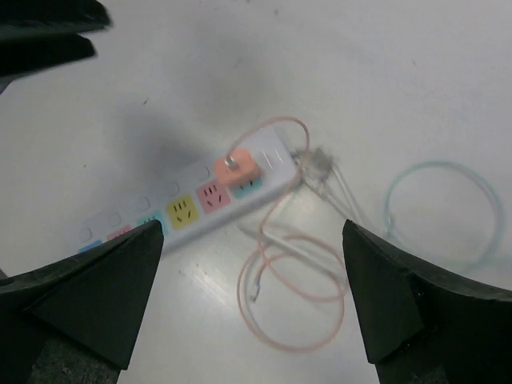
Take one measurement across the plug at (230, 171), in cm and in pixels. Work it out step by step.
Real size ≈ 4.1 cm
Edge pixels: (217, 178), (253, 160)
Apparent size = sqrt((253 - 217)^2 + (178 - 160)^2) = 40 px
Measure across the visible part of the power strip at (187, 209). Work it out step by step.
Real size ≈ 7.9 cm
Edge pixels: (171, 176), (200, 235)
Apparent size = sqrt((200 - 171)^2 + (235 - 176)^2) = 66 px
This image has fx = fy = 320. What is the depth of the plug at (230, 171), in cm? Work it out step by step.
Distance from the camera = focal length * real size / apparent size = 320 * 4.1 / 40 = 32.8 cm
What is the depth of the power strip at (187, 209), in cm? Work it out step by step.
Distance from the camera = focal length * real size / apparent size = 320 * 7.9 / 66 = 38.3 cm
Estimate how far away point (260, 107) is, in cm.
41.0
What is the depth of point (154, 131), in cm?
42.7
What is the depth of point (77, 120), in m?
0.449
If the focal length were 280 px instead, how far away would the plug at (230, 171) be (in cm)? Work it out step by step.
Distance from the camera = focal length * real size / apparent size = 280 * 4.1 / 40 = 28.7 cm
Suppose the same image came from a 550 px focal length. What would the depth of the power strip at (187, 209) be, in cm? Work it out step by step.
Distance from the camera = focal length * real size / apparent size = 550 * 7.9 / 66 = 65.8 cm
